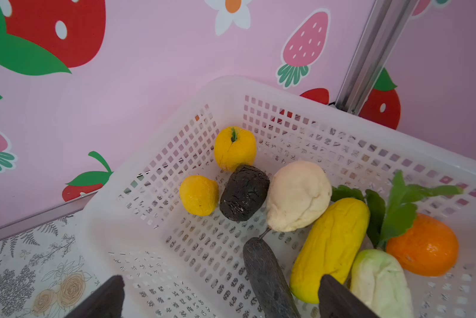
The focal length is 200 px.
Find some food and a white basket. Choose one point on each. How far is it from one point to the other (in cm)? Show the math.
Food: at (336, 235), depth ≈ 20.5 cm
White basket: at (192, 308), depth ≈ 20.2 cm
Gap across the image ≈ 16.3 cm
Depth gap = 20.5 - 20.2 = 0.3 cm
Distance = √(gap across the image² + depth gap²) = √(16.3² + 0.3²) = 16.3 cm
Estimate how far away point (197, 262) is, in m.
0.26
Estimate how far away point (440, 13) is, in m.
0.22
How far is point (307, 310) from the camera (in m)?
0.22
